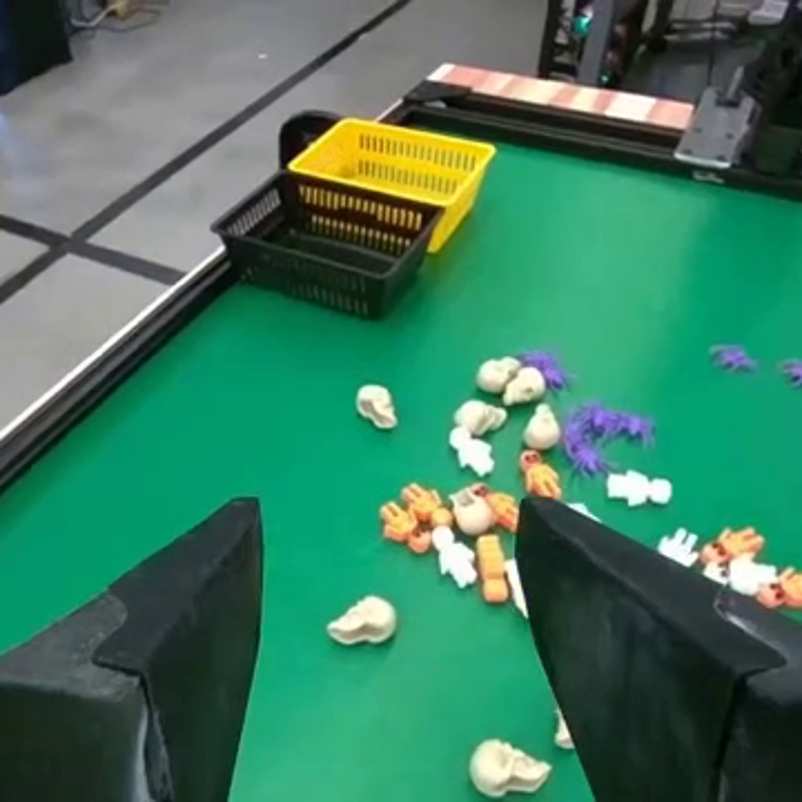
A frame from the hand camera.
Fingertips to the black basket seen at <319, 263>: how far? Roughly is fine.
17 in

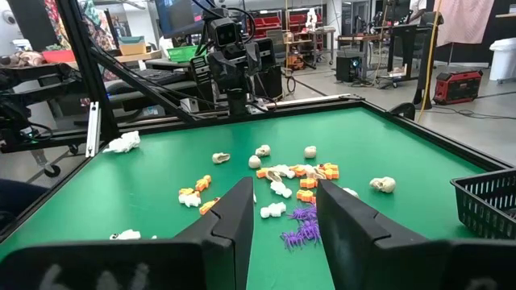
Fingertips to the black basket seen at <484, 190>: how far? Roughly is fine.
12 in

